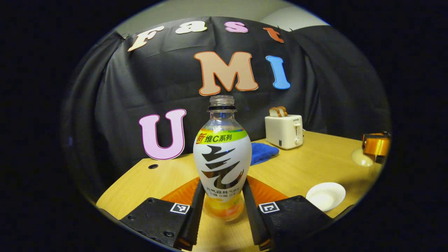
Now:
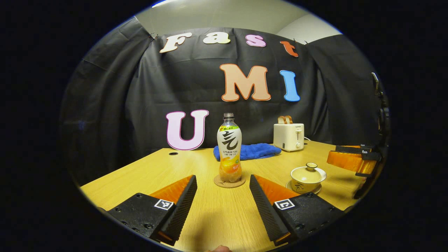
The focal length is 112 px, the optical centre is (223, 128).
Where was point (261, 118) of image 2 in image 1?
[248, 111]
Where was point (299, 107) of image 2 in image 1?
[290, 96]
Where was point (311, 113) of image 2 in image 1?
[303, 102]
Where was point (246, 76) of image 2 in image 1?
[227, 64]
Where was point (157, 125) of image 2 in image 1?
[130, 133]
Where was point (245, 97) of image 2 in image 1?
[228, 88]
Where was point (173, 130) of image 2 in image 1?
[148, 138]
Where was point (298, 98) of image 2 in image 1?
[288, 85]
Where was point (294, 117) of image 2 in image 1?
[287, 107]
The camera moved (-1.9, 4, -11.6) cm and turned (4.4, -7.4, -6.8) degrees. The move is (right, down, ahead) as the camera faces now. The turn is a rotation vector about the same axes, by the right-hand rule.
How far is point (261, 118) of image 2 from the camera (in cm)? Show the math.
In image 1: (248, 111)
Lens distortion: small
Corrected for the turn = (248, 111) rotated by (-4.4, 7.4, 6.8) degrees = (265, 123)
Shift in y = 123 - 118 = 5 px, too small to triangulate
Depth ~ 72.8 cm
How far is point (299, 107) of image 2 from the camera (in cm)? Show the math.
In image 1: (290, 96)
Lens distortion: too large to triangulate
Depth ~ 71.6 cm
